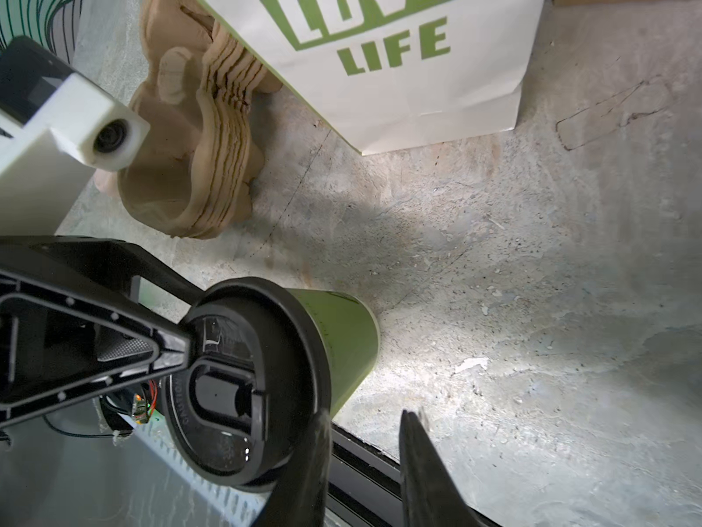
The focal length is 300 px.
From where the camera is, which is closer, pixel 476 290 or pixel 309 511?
pixel 309 511

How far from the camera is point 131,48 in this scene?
38.2cm

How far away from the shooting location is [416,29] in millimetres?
108

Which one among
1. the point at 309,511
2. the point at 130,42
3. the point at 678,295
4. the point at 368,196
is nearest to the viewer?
the point at 309,511

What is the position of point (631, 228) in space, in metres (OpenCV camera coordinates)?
(0.158, -0.019, 0.161)

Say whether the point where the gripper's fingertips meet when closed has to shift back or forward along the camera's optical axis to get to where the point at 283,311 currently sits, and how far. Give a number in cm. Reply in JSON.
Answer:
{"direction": "forward", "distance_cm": 3.6}

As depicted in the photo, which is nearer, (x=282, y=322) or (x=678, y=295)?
(x=282, y=322)

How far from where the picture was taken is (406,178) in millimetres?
219

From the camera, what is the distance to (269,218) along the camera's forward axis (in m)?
0.275

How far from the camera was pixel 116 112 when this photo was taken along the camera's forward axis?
13.4 centimetres

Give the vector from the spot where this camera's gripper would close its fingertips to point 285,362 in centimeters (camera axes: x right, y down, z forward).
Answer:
(-2.8, -1.3, 2.4)

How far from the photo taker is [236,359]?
0.123 meters

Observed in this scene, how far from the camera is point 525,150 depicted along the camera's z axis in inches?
7.28

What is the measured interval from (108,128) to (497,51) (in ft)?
0.569

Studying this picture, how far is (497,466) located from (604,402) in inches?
2.88

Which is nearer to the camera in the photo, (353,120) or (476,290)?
(353,120)

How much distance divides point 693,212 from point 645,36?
3.81 inches

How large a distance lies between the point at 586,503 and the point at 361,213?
0.220 meters

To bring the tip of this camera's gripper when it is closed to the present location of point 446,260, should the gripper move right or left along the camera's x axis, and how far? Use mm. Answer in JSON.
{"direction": "right", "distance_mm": 64}

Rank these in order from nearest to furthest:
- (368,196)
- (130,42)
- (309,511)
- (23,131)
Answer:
1. (309,511)
2. (23,131)
3. (368,196)
4. (130,42)

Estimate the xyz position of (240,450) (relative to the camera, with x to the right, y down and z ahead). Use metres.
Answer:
(-0.044, 0.070, 0.121)

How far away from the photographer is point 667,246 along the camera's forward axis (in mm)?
154

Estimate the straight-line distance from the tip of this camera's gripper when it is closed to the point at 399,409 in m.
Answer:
0.136

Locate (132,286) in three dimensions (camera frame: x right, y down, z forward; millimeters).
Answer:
(-129, 13, 181)

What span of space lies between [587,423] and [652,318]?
6.6cm

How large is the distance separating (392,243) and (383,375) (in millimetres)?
93

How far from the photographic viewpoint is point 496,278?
0.626 feet
